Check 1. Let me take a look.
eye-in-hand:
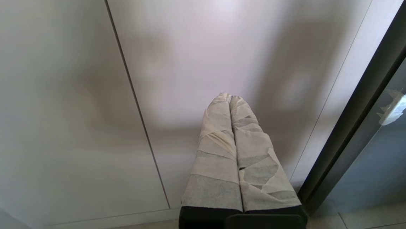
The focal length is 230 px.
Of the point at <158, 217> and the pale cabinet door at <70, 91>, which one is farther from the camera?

The point at <158, 217>

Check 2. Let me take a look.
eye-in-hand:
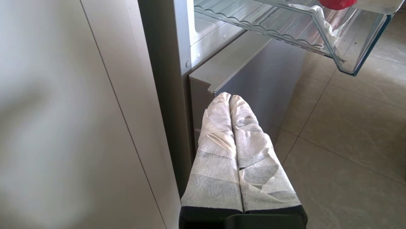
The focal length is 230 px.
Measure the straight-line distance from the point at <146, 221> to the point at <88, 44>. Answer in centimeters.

42.0 cm

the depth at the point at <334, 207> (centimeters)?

99.6 cm

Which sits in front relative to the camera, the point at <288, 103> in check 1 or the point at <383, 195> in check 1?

The point at <288, 103> in check 1

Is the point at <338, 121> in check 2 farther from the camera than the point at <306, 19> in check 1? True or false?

True

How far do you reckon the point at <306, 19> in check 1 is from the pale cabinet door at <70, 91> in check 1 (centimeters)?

46.2 cm

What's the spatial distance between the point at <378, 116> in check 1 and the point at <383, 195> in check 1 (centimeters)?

54.1 cm

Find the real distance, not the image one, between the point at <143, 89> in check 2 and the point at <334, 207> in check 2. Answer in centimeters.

105.1 cm

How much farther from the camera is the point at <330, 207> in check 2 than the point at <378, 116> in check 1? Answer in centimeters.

44.4 cm

